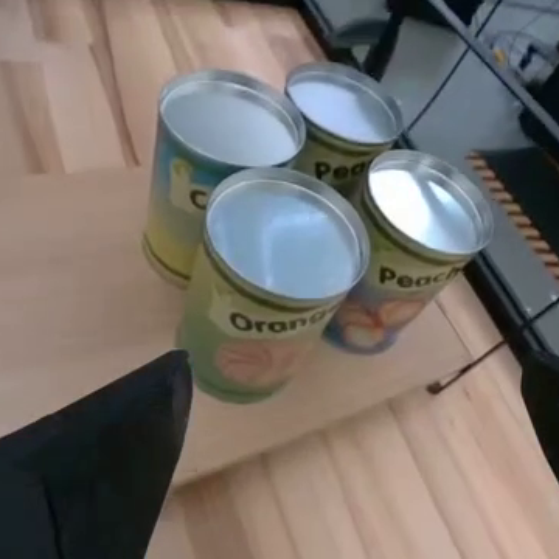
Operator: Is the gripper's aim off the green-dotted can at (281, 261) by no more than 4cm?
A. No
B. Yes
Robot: B.
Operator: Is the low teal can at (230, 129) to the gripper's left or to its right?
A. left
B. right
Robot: A.
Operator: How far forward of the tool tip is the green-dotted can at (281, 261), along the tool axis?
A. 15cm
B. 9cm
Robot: B.
